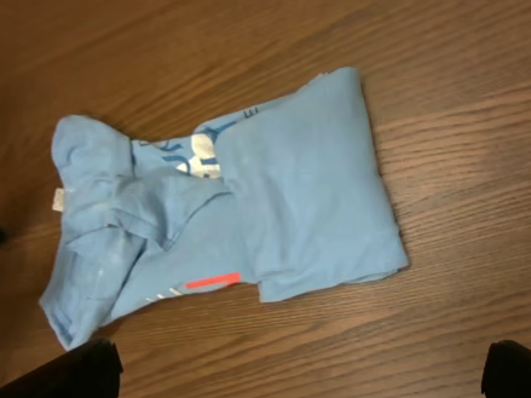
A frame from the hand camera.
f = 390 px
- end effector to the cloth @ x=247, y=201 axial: 0.25 metres
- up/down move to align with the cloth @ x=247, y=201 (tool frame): down: 0.06 metres
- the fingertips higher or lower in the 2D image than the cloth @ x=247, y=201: lower
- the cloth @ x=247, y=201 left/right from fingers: left: 0.05 metres
